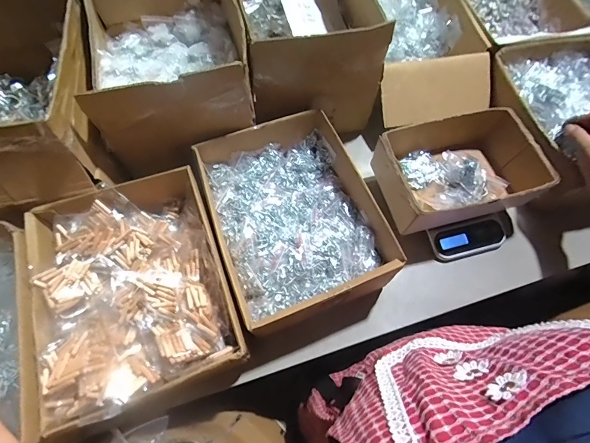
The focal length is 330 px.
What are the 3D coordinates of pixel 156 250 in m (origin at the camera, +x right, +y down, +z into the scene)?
(-0.213, 0.044, 0.504)

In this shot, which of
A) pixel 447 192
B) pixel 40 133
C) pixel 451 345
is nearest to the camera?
pixel 451 345

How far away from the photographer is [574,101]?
609mm

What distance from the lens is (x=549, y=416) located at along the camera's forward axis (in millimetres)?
190

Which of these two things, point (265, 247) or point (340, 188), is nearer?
point (265, 247)

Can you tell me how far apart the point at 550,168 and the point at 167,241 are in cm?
64.0

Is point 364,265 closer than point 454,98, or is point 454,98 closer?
point 364,265

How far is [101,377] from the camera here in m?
0.395

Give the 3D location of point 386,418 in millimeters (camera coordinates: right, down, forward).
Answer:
(67, 144, 240)

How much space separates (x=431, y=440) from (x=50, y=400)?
0.425 meters

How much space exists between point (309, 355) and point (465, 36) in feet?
2.453

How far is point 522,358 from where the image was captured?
25.0 cm

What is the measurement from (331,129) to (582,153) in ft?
1.323

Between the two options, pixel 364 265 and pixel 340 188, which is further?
pixel 340 188

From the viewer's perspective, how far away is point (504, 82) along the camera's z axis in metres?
0.672

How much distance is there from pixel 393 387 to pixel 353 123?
543 millimetres

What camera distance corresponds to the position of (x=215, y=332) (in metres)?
0.427

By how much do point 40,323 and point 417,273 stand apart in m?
0.571

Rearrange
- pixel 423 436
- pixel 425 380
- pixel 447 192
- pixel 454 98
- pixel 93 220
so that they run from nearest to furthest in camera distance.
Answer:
pixel 423 436
pixel 425 380
pixel 93 220
pixel 447 192
pixel 454 98

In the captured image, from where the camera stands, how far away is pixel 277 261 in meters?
0.507

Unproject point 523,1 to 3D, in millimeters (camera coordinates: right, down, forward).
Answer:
(545, -524, 784)

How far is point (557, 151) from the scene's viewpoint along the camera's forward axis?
563 millimetres

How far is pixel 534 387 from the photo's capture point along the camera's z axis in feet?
0.701
